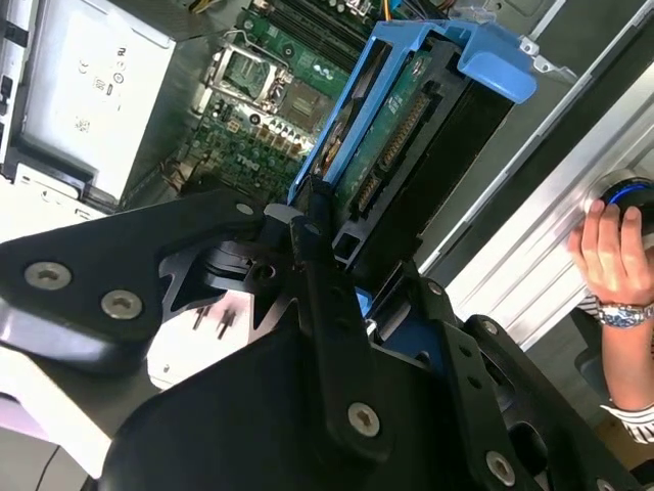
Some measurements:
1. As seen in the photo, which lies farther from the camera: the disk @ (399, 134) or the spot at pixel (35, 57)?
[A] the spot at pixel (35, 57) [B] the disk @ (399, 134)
[A]
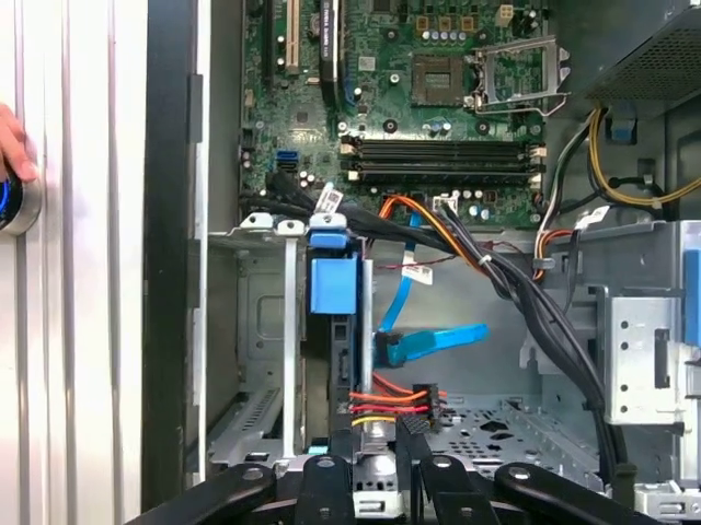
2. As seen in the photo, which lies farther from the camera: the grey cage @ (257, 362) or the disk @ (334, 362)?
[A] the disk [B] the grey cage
[B]
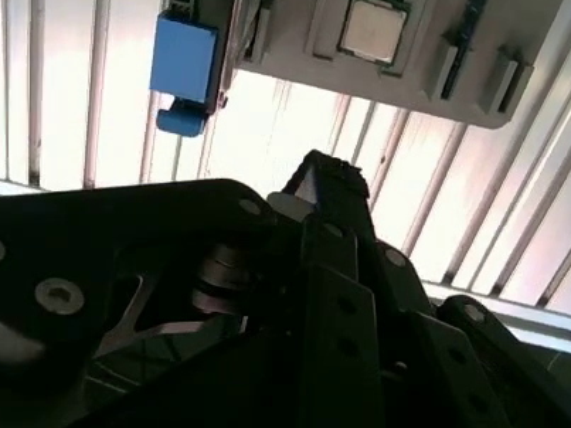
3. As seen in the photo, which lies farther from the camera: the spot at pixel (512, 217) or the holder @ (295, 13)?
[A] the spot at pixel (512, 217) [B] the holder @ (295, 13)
[A]
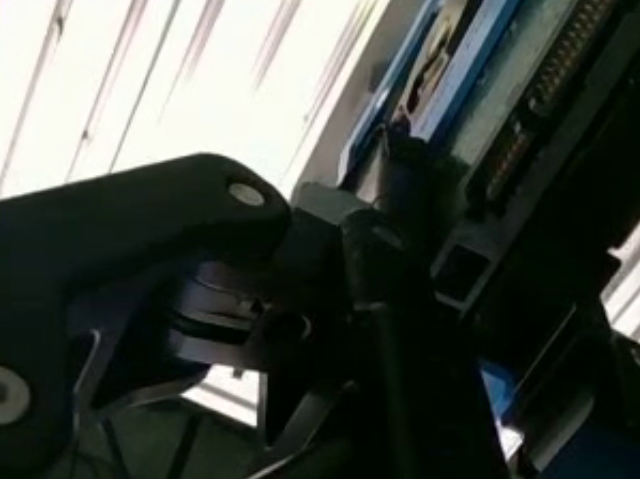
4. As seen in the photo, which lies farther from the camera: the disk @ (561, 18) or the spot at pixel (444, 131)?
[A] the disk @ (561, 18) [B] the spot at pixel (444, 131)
[B]
